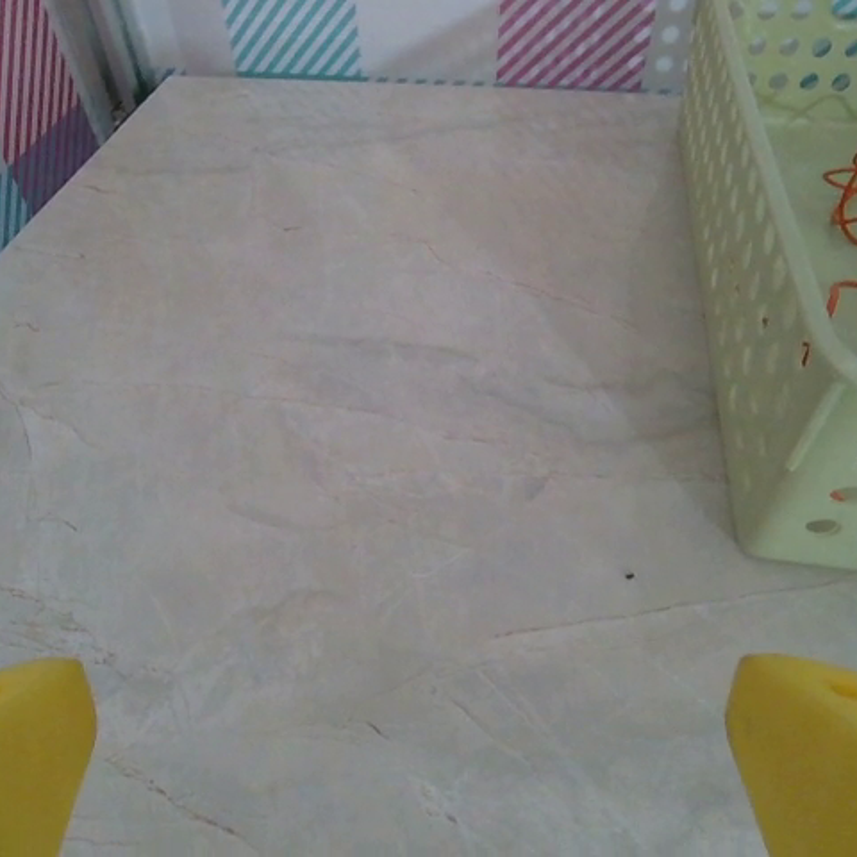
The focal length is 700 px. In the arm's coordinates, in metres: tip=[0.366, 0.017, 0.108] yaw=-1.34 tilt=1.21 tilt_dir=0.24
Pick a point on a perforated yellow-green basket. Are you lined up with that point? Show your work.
Perforated yellow-green basket: pixel (854, 456)
Where the gripper would land if lowered straight down: (417, 855)
Gap right in the picture ~ 0.101 m
Gap up in the picture ~ 0.065 m
Picture right, in the arm's axes = (cos(yaw), sin(yaw)) = (cos(-1.34), sin(-1.34)) = (0.229, -0.973)
Picture up, in the arm's axes = (-sin(yaw), cos(yaw)) = (0.973, 0.229)
Move = gap right * picture right + gap up * picture up = 0.101 * (0.229, -0.973) + 0.065 * (0.973, 0.229) = (0.086, -0.083) m
Goal = tip + move = (0.366, 0.017) + (0.086, -0.083) = (0.452, -0.066) m
Length of the move = sqrt(0.086**2 + (-0.083)**2) = 0.120 m
Lined up (within 0.02 m)? 0.120 >= 0.02, so no
